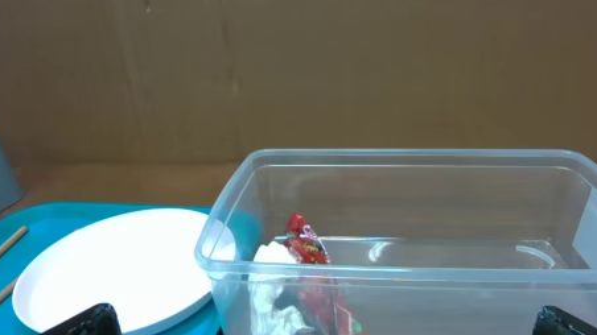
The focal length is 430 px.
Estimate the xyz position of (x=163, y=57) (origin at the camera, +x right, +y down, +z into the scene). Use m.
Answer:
(-0.183, -0.150, 0.594)

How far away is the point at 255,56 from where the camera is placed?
576 mm

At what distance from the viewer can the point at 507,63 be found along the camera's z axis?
536 millimetres

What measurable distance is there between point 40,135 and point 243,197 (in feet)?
1.538

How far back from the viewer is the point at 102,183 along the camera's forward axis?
24.12 inches

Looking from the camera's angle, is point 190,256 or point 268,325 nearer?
point 268,325

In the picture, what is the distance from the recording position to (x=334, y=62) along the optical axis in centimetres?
56.6

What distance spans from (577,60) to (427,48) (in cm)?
19.1

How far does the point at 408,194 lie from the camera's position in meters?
0.416

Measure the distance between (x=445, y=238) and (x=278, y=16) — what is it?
34.1 centimetres

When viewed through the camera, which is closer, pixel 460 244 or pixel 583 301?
pixel 583 301

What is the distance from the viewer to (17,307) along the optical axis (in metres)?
0.347

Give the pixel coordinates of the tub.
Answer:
[460, 265]

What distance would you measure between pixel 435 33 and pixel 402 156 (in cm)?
21.8

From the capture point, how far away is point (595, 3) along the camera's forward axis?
0.492 m

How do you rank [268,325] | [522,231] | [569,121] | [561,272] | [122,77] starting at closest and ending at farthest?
1. [561,272]
2. [268,325]
3. [522,231]
4. [569,121]
5. [122,77]

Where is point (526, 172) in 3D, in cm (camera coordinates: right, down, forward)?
(21.4, 0.4, 38.9)

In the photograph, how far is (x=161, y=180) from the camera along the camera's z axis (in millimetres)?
614
